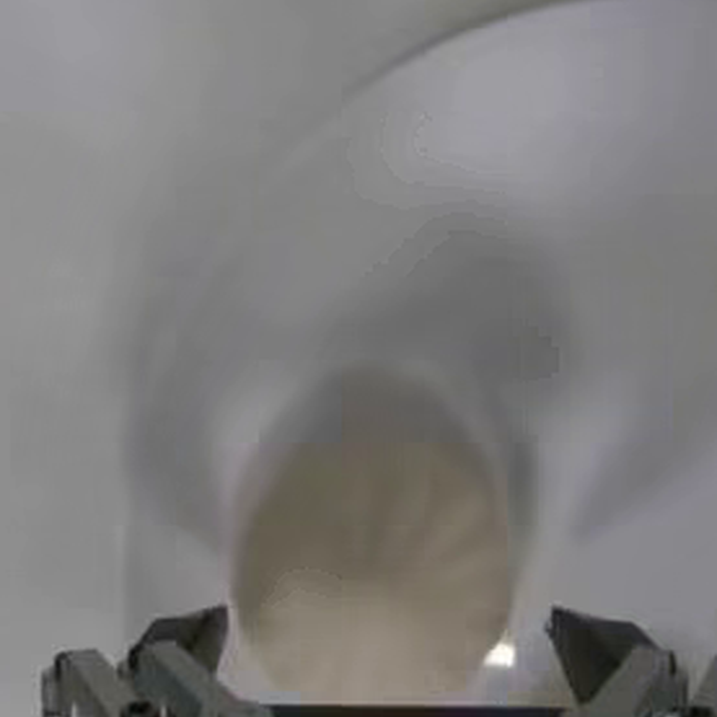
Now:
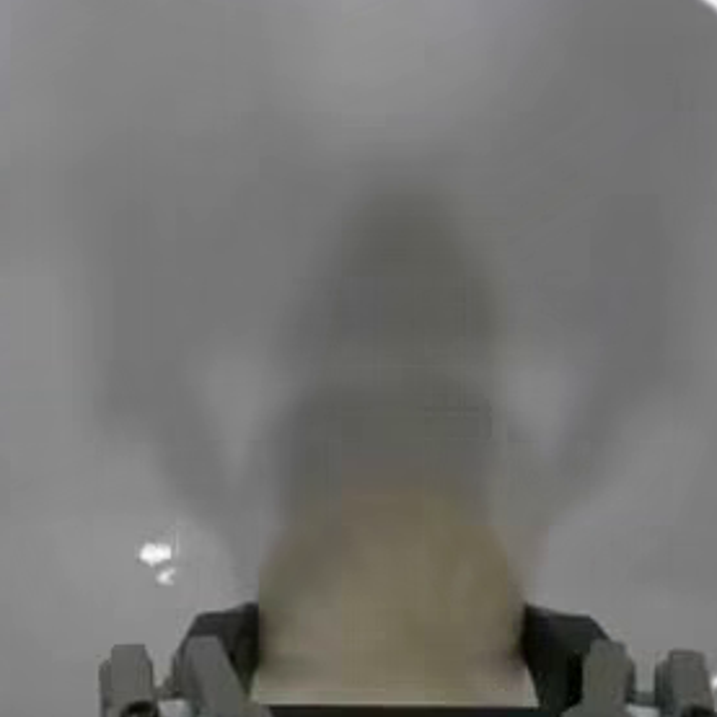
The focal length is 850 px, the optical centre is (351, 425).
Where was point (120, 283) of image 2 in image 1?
[433, 486]
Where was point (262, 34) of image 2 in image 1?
[604, 280]
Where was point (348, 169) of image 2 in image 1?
[662, 412]
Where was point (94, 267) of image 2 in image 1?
[412, 468]
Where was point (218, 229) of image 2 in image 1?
[532, 449]
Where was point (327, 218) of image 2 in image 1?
[634, 454]
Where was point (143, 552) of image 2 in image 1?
out of view
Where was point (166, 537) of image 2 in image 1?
out of view
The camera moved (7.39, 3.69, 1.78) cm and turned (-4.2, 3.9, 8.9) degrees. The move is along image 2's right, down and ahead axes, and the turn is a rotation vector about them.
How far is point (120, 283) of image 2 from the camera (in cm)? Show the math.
Match in image 1: (433, 486)
Lens distortion: small
Without the rotation = (433, 486) rotated by (4.2, -3.9, -8.9) degrees = (379, 415)
Shift in x = 379 - 120 = 259 px
Pixels from centre = 379 - 351 = 28 px
Depth = (focal length * move right - pixels from centre * move ahead) / shift = (850 * 7.39 - 28 * 1.78) / 259 = (6281.5 - 49.84) / 259 = 6231.66 / 259 = 24.1 cm
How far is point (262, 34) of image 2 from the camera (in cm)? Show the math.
Match in image 1: (604, 280)
Lens distortion: small
Without the rotation = (604, 280) rotated by (4.2, -3.9, -8.9) degrees = (516, 185)
Shift in x = 516 - 262 = 254 px
Pixels from centre = 516 - 351 = 165 px
Depth = (focal length * move right - pixels from centre * move ahead) / shift = (850 * 7.39 - 165 * 1.78) / 254 = (6281.5 - 293.7) / 254 = 5987.8 / 254 = 23.6 cm
